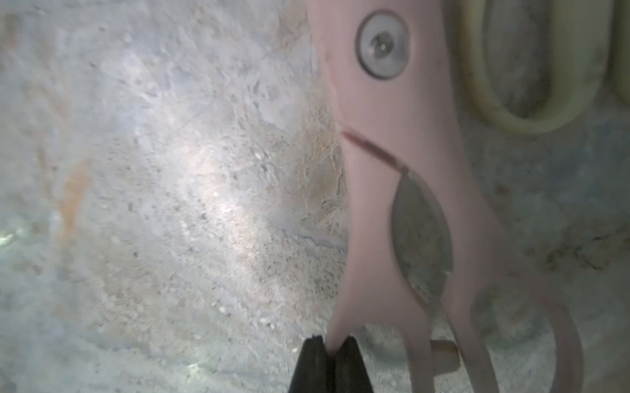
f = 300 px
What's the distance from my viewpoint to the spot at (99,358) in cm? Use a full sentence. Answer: In this image, the depth of the spot at (99,358) is roughly 12.1 centimetres.
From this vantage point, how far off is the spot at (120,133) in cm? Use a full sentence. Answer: Looking through the camera, the spot at (120,133) is about 9.2 centimetres away.
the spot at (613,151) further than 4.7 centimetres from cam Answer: yes
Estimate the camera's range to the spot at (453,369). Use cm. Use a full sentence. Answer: The picture puts the spot at (453,369) at a depth of 10.2 centimetres.
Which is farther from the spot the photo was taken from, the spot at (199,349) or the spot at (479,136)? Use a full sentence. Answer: In this photo, of the spot at (199,349) and the spot at (479,136), the more distant one is the spot at (199,349).
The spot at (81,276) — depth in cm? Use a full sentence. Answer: In this image, the depth of the spot at (81,276) is roughly 10.9 centimetres.
